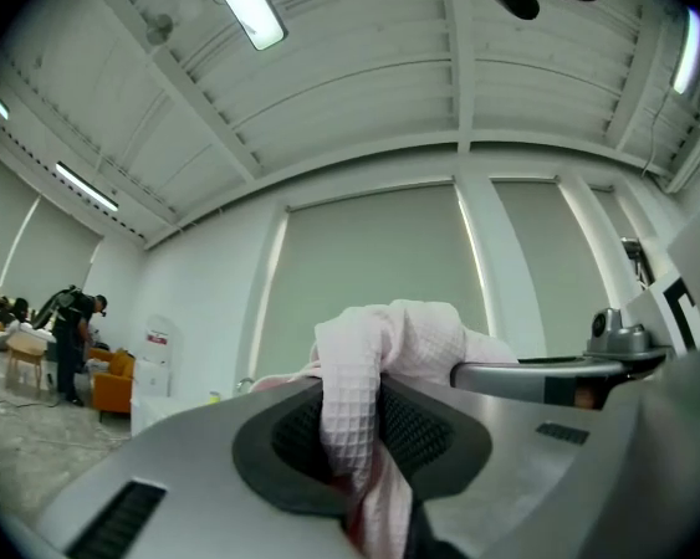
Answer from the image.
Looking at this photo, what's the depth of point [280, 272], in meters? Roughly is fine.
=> The range from the camera to point [280, 272] is 1.49 m.
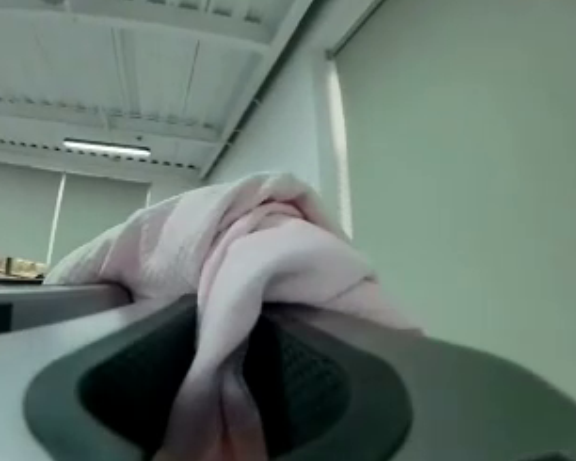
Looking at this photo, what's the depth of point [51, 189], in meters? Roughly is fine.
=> The range from the camera to point [51, 189] is 3.39 m.
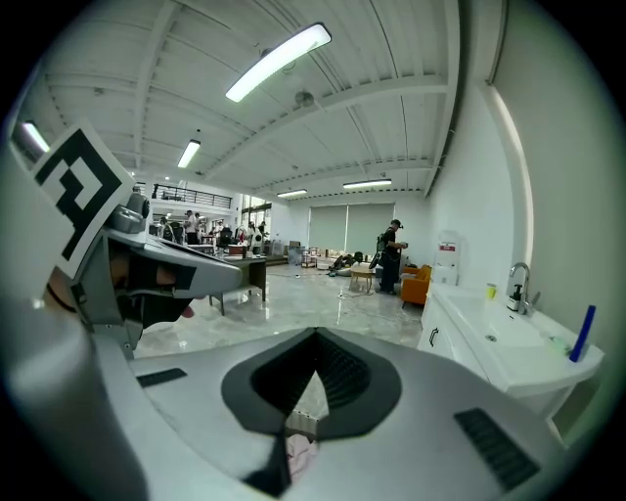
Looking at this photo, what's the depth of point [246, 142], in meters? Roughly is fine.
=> The range from the camera to point [246, 142] is 2.15 m.
